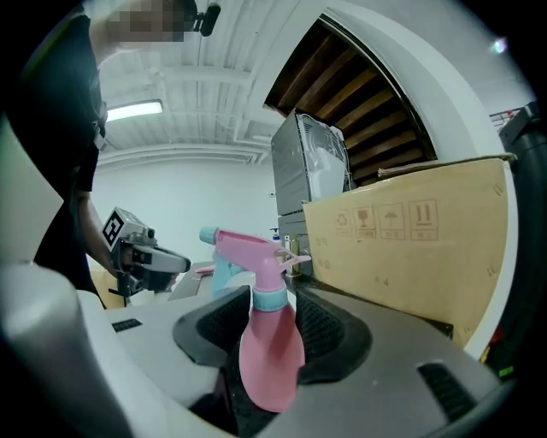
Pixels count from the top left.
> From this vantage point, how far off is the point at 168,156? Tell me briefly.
Maybe 1.82 m.
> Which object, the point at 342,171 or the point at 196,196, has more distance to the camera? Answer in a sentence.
That's the point at 196,196.
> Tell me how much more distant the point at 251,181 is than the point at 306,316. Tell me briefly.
By about 2.52 m.
